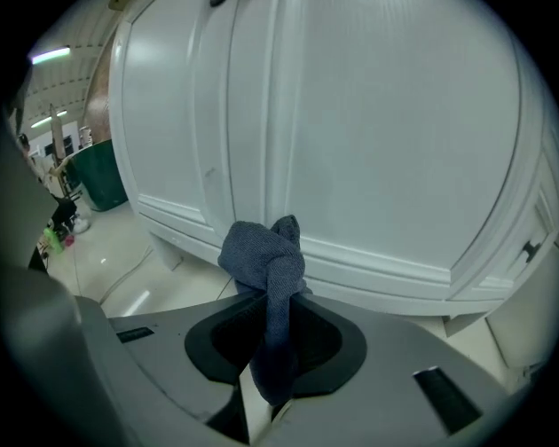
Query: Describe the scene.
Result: A gripper with black fingertips holds a bunched, dark blue-grey cloth in front of a white cabinet with panelled doors. The cabinet stands on short legs on a pale, shiny floor. In the background at left are a dark green container, some small items on the floor and bright ceiling lights.
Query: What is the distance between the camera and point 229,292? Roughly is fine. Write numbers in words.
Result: fourteen inches
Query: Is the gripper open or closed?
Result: Mostly closed, gripping something
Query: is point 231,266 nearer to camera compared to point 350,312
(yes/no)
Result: no
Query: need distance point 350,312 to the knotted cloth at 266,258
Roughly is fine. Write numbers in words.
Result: three inches
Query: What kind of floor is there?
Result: Pale, shiny tiled floor
